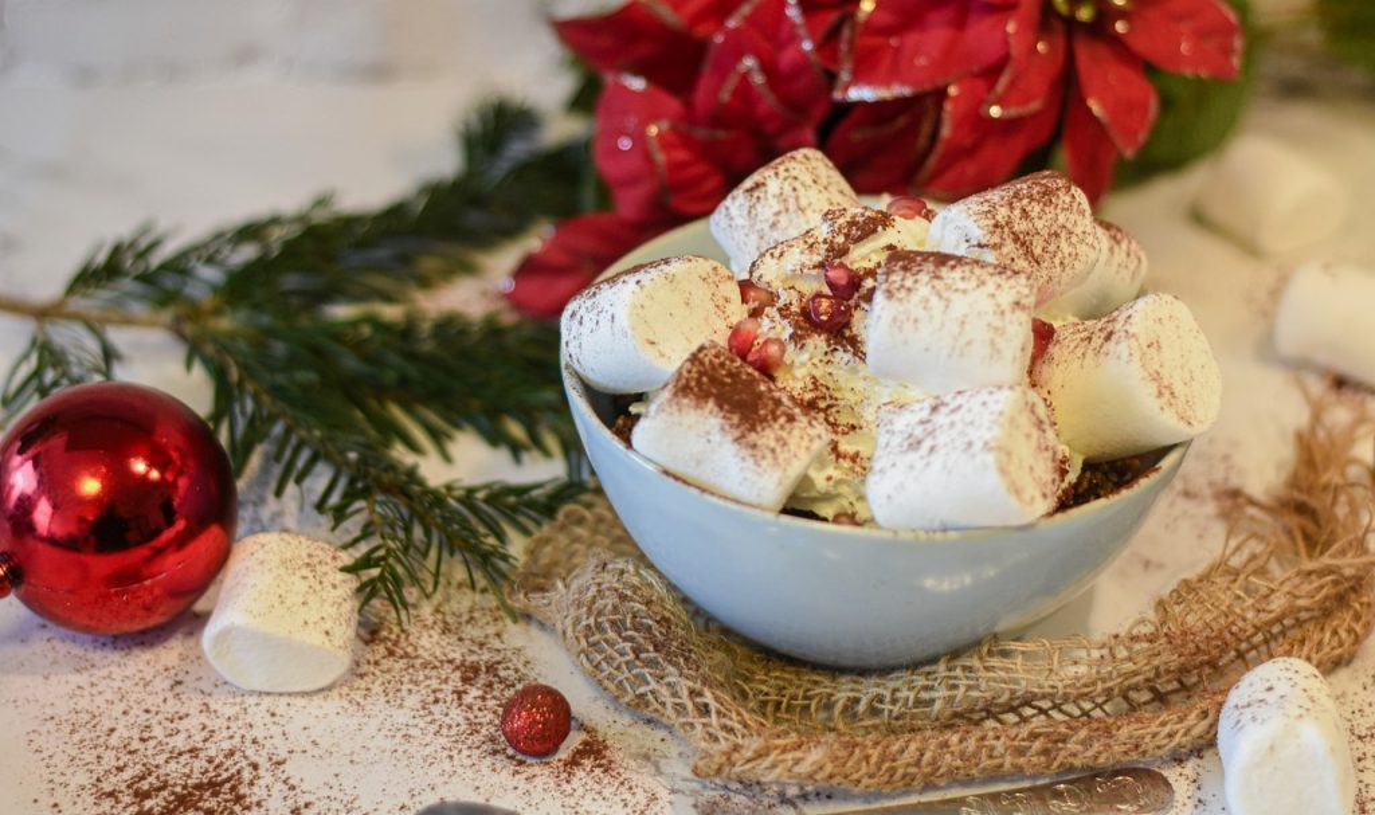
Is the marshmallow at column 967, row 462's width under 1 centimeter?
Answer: no
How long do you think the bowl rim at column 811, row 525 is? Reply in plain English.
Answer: Probably 11.3 centimeters.
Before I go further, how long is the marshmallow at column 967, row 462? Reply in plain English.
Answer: Somewhere around 3.6 centimeters.
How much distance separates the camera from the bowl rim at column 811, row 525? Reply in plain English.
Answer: The depth is 38.5 centimeters.
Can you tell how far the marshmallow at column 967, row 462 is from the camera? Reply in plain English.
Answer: Its depth is about 37.3 centimeters.
